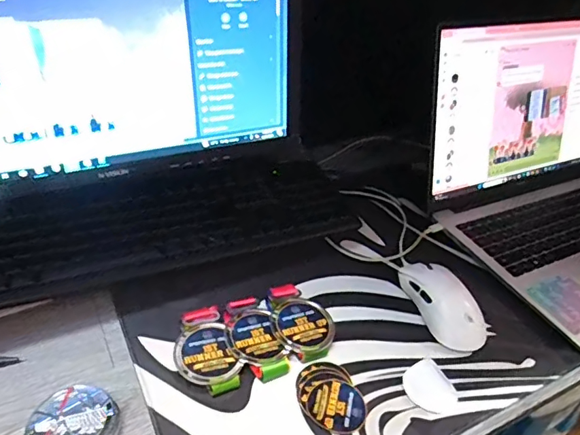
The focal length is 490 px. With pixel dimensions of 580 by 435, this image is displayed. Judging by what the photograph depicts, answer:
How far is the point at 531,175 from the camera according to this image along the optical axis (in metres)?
0.713

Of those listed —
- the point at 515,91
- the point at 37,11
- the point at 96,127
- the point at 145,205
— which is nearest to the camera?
the point at 37,11

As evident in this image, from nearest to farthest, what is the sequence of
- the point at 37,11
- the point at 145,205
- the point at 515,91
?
the point at 37,11 < the point at 145,205 < the point at 515,91

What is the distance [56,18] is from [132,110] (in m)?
0.105

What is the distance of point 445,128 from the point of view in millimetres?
624

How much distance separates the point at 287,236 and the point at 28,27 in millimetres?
330

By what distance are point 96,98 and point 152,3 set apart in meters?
0.107

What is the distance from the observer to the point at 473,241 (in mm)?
603

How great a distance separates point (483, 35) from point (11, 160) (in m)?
0.548

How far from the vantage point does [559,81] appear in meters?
0.682

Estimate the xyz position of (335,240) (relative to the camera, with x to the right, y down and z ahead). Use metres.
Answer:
(0.056, 0.029, 0.608)

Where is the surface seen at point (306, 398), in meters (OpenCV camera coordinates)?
(0.015, 0.159, 0.432)

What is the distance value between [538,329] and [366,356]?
19.1 centimetres

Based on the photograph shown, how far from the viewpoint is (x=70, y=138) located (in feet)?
1.627

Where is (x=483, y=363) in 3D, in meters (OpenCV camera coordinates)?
(0.189, 0.142, 0.476)

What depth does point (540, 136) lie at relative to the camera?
0.703 metres

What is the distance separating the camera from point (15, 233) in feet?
1.697

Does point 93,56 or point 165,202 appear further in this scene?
point 165,202

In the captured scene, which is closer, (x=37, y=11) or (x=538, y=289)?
(x=37, y=11)

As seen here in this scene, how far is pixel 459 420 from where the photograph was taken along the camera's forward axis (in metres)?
0.425

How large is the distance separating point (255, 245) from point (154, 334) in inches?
5.95

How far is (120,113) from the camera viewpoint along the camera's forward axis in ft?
1.665

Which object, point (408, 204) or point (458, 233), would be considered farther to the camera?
point (408, 204)
